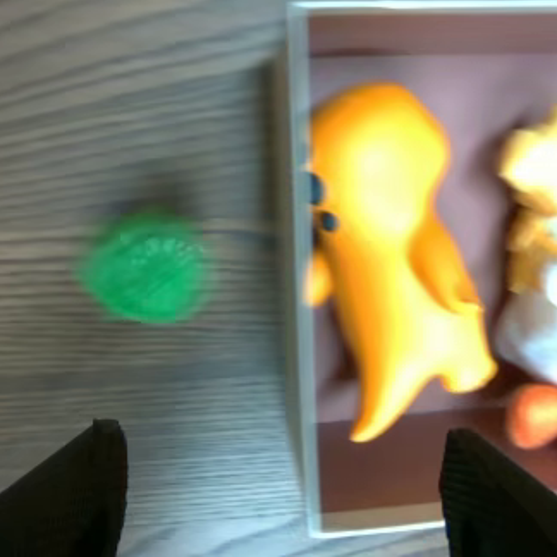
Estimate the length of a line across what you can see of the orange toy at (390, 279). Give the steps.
True size ≈ 13.2 cm
Opposite edges: (350, 90), (415, 395)
Size in pixels = √((415 − 350)² + (395 − 90)²) = 312 px
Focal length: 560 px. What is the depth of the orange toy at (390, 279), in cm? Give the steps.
Depth = focal length × true size ÷ size in pixels = 560 × 13.2 ÷ 312 = 23.7 cm
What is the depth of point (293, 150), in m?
0.190
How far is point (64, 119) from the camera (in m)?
0.262
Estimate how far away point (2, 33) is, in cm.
25.4
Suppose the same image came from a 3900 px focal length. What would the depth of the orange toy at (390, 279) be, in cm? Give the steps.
Depth = focal length × true size ÷ size in pixels = 3900 × 13.2 ÷ 312 = 165.0 cm
